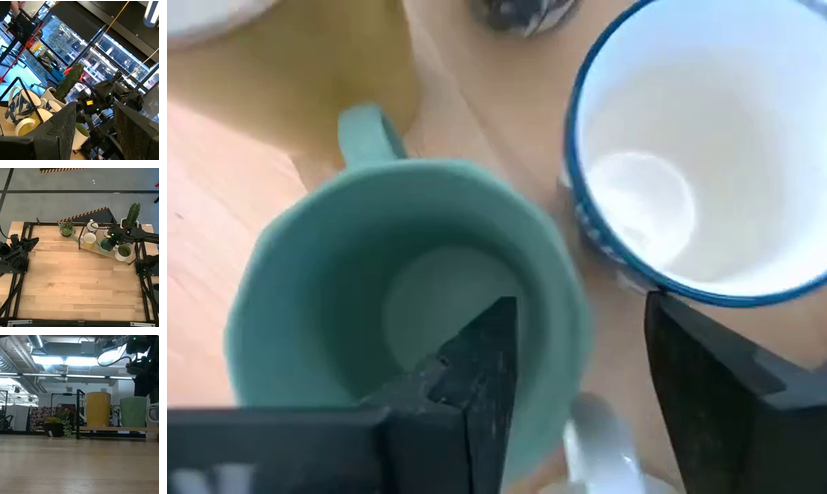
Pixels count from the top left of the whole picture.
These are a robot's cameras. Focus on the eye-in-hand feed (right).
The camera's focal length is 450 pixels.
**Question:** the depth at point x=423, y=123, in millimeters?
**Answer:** 259 mm

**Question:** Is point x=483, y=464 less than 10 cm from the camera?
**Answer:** yes

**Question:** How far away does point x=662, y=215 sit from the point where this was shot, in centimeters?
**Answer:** 20.1 cm

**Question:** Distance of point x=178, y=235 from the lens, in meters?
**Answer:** 0.264 m

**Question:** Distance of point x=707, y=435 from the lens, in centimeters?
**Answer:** 7.3 cm

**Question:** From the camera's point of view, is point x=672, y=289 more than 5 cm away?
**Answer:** yes

